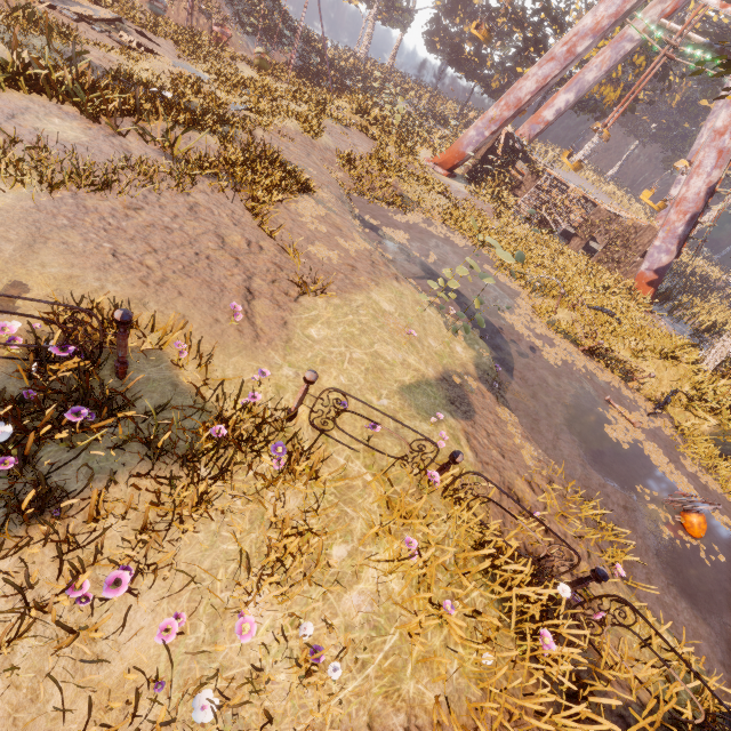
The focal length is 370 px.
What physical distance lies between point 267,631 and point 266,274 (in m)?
5.64

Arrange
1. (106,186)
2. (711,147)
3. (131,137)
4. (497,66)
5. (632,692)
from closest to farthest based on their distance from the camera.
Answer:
(632,692) → (106,186) → (131,137) → (711,147) → (497,66)

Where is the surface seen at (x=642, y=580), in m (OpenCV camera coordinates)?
(4.81, 3.74, 6.35)

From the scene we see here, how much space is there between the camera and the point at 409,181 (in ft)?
55.2

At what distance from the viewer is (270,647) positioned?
2957 mm

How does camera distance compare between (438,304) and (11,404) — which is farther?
(438,304)

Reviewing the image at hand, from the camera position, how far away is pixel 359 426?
5.14 meters

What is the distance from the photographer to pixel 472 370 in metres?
8.59

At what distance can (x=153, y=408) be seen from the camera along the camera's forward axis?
4129 millimetres

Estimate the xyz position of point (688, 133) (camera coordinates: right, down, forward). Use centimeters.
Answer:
(5551, -3998, 6288)

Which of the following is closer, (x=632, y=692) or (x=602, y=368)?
(x=632, y=692)

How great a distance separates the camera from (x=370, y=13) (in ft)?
161

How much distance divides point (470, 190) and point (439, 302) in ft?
51.7

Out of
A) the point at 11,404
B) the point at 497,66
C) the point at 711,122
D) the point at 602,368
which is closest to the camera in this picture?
the point at 11,404

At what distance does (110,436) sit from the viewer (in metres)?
3.71

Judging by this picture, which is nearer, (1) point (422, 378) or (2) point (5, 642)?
(2) point (5, 642)

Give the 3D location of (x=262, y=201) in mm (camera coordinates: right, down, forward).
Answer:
(-2397, -3801, 8477)

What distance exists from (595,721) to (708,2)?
29.4m

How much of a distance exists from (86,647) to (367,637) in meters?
2.11

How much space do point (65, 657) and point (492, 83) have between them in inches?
2046

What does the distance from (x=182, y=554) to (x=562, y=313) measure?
15.1 meters

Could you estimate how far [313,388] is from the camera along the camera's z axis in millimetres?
5363

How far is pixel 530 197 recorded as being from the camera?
23.8m
